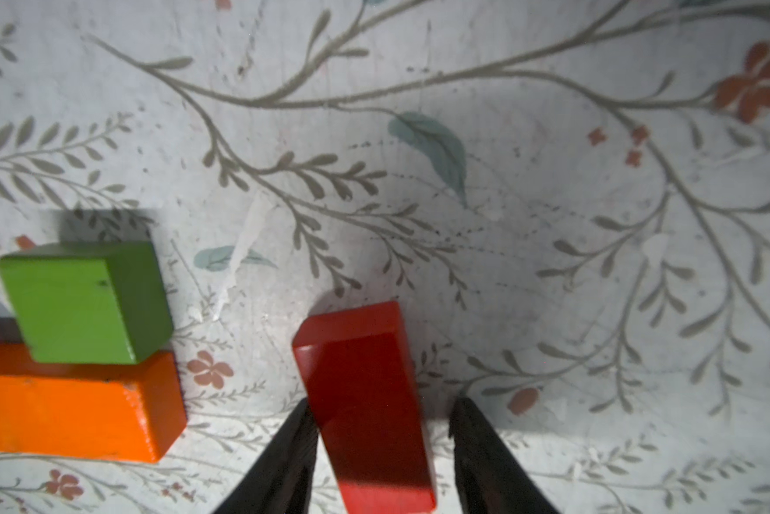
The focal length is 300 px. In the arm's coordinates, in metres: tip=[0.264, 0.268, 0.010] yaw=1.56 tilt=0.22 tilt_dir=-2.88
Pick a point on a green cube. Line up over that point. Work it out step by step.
Green cube: at (85, 291)
Where the gripper would land: (390, 414)
Error right in the image ≈ -0.077 m
Error up in the image ≈ 0.043 m
Image right, in the arm's axes = (cos(yaw), sin(yaw)) = (cos(1.56), sin(1.56)) = (0.011, 1.000)
Image up, in the arm's axes = (-sin(yaw), cos(yaw)) = (-1.000, 0.011)
Move = error right · image right + error up · image up = -0.077 · (0.011, 1.000) + 0.043 · (-1.000, 0.011) = (-0.044, -0.077) m
Target = tip + move = (0.264, 0.268) + (-0.044, -0.077) = (0.220, 0.191) m
Distance to move = √((-0.044)² + (-0.077)²) = 0.089 m
Lined up to begin with (within 0.02 m)? 0.089 ≥ 0.02, so no
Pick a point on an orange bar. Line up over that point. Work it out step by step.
Orange bar: at (73, 410)
Where the gripper would land: (390, 414)
Error right in the image ≈ -0.094 m
Error up in the image ≈ 0.007 m
Image right, in the arm's axes = (cos(yaw), sin(yaw)) = (cos(1.56), sin(1.56)) = (0.011, 1.000)
Image up, in the arm's axes = (-sin(yaw), cos(yaw)) = (-1.000, 0.011)
Move = error right · image right + error up · image up = -0.094 · (0.011, 1.000) + 0.007 · (-1.000, 0.011) = (-0.008, -0.094) m
Target = tip + move = (0.264, 0.268) + (-0.008, -0.094) = (0.256, 0.174) m
Distance to move = √((-0.008)² + (-0.094)²) = 0.094 m
Lined up to begin with (within 0.02 m)? 0.094 ≥ 0.02, so no
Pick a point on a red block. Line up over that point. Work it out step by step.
Red block: at (351, 346)
Where the gripper would land: (390, 414)
Error right in the image ≈ -0.010 m
Error up in the image ≈ 0.031 m
Image right, in the arm's axes = (cos(yaw), sin(yaw)) = (cos(1.56), sin(1.56)) = (0.011, 1.000)
Image up, in the arm's axes = (-sin(yaw), cos(yaw)) = (-1.000, 0.011)
Move = error right · image right + error up · image up = -0.010 · (0.011, 1.000) + 0.031 · (-1.000, 0.011) = (-0.031, -0.010) m
Target = tip + move = (0.264, 0.268) + (-0.031, -0.010) = (0.233, 0.258) m
Distance to move = √((-0.031)² + (-0.010)²) = 0.033 m
Lined up to begin with (within 0.02 m)? 0.033 ≥ 0.02, so no
